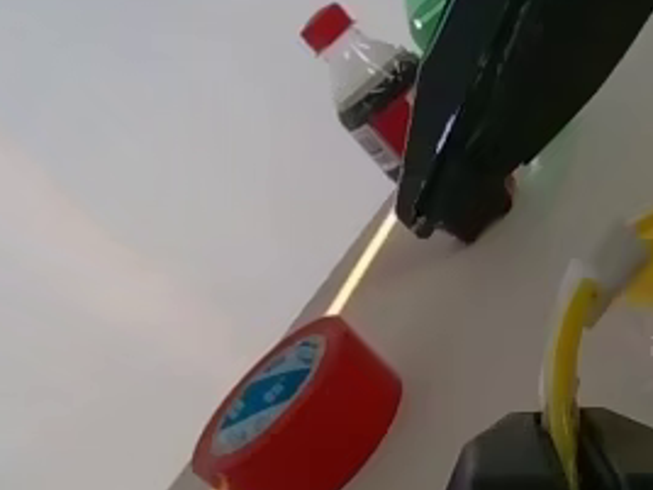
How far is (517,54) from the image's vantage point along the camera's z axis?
0.343 feet

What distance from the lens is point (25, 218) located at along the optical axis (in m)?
0.869

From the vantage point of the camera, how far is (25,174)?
0.875 metres

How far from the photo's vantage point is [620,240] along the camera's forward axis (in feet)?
0.305

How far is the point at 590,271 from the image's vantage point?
0.091 m

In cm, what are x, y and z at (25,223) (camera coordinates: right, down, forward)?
(-25.1, -1.5, 86.9)

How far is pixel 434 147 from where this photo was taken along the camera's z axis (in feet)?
0.350

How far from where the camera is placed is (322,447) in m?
0.500

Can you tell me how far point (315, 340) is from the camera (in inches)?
21.64

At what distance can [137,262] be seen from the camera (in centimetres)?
91.1

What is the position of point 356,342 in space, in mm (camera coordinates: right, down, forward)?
(18, 55, 539)
